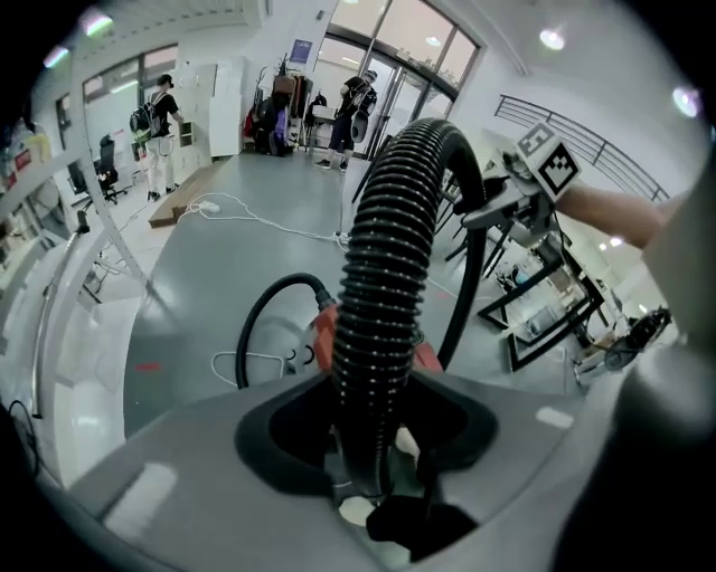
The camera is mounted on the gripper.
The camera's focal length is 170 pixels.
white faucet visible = N
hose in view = Y
